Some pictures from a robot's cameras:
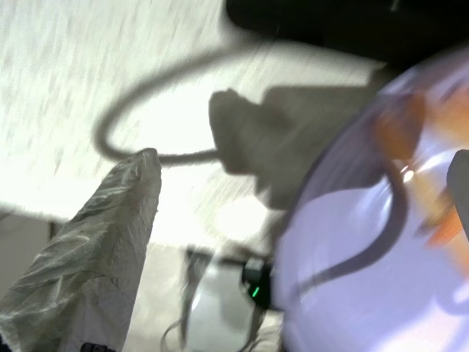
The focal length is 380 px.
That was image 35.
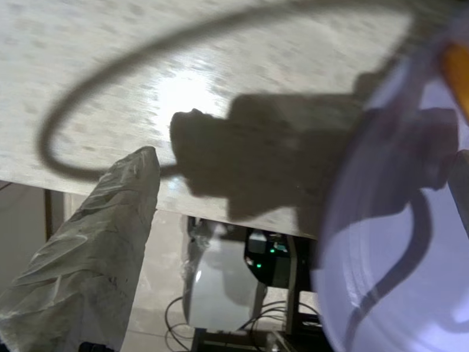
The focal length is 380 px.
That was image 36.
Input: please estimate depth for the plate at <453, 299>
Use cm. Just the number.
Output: 15.2
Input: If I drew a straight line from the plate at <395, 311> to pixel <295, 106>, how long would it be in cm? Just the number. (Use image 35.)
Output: 10.5
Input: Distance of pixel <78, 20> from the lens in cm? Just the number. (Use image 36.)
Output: 13.7
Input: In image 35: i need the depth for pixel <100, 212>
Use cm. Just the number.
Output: 9.5
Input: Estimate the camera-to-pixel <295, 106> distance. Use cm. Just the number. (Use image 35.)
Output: 17.0
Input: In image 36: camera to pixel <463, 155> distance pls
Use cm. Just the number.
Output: 11.5
